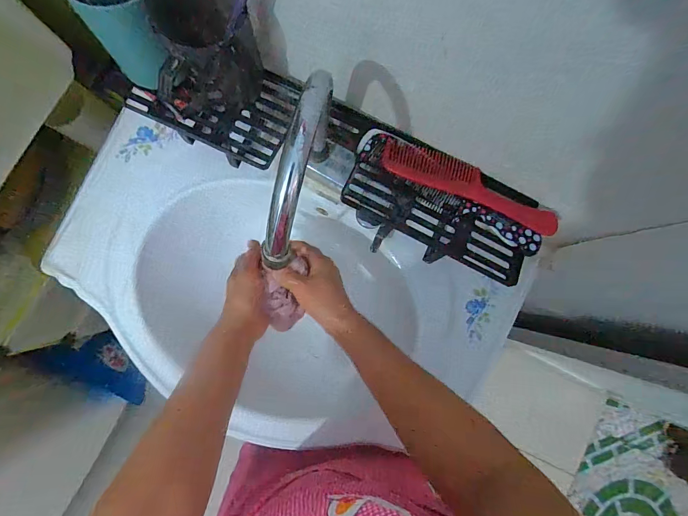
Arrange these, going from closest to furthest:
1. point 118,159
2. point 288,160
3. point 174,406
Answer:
point 288,160
point 174,406
point 118,159

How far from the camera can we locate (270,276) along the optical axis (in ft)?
1.385

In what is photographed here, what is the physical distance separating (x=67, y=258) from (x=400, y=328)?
45.9 centimetres

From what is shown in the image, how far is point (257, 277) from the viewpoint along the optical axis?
407 mm

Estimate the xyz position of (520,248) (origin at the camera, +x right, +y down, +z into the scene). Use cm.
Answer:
(19.2, -1.1, 38.8)

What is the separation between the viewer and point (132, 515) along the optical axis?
267 millimetres

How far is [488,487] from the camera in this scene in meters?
0.304

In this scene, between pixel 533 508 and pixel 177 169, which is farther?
pixel 177 169

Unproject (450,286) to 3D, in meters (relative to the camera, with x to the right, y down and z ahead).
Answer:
(0.147, 0.039, 0.494)

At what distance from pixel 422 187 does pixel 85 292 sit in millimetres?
453

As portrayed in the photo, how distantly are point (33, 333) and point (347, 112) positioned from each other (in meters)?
0.653

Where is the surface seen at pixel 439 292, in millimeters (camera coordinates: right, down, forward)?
(131, 47, 493)

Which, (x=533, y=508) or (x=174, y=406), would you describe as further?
(x=174, y=406)

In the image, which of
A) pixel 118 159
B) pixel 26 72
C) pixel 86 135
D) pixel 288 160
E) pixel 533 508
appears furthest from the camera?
pixel 86 135

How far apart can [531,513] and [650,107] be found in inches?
16.48

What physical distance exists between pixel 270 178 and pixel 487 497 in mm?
430

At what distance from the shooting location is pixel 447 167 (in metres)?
0.399

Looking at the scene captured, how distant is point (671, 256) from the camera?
13.75 inches

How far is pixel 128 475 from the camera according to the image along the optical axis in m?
0.287

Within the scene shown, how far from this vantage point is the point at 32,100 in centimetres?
40.3

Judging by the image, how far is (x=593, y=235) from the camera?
440 millimetres

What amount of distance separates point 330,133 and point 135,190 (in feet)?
0.908

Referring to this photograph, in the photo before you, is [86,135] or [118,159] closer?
[118,159]
